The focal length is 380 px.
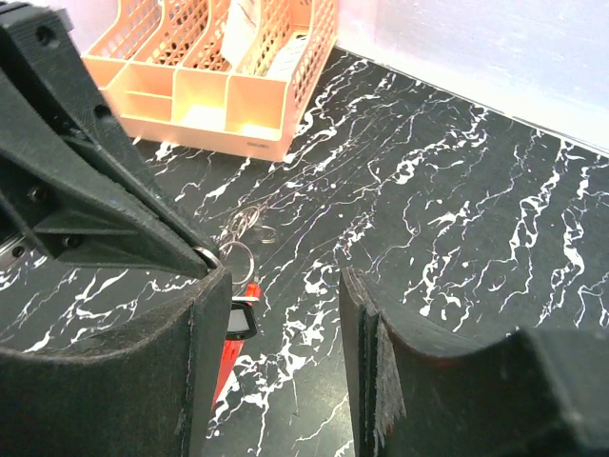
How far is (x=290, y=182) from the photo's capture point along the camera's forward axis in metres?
0.502

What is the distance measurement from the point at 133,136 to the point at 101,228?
46.2 centimetres

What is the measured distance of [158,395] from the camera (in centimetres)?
7.0

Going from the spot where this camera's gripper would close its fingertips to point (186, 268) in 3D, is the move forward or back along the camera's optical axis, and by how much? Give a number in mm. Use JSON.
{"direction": "forward", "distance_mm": 22}

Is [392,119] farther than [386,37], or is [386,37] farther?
[386,37]

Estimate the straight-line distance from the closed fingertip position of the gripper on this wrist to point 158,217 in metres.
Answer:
0.063

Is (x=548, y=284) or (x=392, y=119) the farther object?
(x=392, y=119)

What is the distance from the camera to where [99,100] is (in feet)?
0.517

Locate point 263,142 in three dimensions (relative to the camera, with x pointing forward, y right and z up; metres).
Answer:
(0.499, -0.056, 0.119)

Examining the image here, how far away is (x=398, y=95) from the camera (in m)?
0.583

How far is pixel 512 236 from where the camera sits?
1.427ft

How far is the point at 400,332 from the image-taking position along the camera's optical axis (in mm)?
78

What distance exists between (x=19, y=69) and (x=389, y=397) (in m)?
0.169

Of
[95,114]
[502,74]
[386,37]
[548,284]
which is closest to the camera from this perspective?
[95,114]

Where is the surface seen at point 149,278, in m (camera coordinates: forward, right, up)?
(0.439, -0.183, -0.055)

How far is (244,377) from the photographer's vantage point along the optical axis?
14.62 inches

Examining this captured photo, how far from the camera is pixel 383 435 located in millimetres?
81

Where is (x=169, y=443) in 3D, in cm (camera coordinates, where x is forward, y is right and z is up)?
(7.8, -2.8, -4.4)

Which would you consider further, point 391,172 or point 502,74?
point 502,74

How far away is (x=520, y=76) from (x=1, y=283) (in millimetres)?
731

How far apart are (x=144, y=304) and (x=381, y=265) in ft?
0.894

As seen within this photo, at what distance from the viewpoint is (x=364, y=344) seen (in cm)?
9.8

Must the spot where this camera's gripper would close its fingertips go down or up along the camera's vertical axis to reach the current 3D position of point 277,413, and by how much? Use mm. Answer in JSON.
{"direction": "down", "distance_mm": 155}

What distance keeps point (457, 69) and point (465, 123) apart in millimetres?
98

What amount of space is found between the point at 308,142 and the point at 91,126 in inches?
16.05

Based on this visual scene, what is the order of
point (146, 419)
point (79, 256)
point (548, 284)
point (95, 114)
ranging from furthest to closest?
point (548, 284) > point (79, 256) > point (95, 114) > point (146, 419)

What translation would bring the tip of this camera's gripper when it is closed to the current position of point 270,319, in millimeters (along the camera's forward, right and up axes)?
(252, -29, -77)
